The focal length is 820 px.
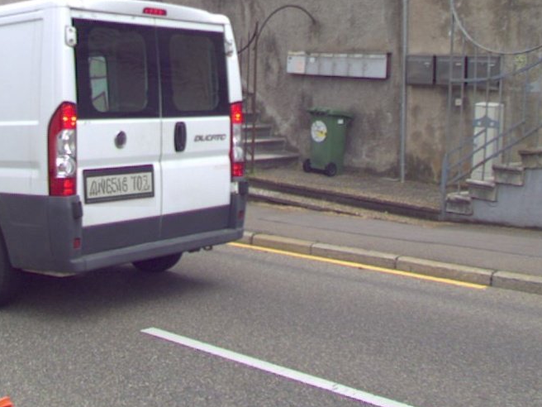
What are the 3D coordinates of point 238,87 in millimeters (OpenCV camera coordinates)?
(-266, -903, 6611)

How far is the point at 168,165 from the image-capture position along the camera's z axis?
4.93 metres

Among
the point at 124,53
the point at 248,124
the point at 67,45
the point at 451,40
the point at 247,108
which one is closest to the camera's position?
the point at 124,53

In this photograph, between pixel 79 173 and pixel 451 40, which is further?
pixel 451 40

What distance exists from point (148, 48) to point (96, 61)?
43 cm

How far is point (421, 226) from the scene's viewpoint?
913cm

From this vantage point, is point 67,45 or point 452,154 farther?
point 452,154

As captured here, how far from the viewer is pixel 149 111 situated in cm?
476

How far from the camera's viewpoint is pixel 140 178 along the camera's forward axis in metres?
4.79

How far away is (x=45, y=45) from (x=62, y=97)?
0.38 meters

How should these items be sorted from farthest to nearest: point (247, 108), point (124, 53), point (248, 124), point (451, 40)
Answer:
point (451, 40), point (247, 108), point (248, 124), point (124, 53)

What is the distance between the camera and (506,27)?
10.3 m

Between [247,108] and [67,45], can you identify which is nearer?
[67,45]

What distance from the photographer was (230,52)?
214 inches

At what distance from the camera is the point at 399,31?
11.2 meters

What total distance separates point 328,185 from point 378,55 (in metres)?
5.22

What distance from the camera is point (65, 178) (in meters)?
5.12

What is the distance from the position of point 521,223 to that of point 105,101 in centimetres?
548

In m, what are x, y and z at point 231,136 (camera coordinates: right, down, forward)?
(-0.26, -0.42, 5.39)

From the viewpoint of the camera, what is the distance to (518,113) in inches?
410

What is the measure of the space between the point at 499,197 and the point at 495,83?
6.51 ft

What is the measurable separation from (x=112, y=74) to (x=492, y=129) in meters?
6.63

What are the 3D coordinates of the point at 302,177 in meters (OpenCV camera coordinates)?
(0.22, -0.19, 6.15)
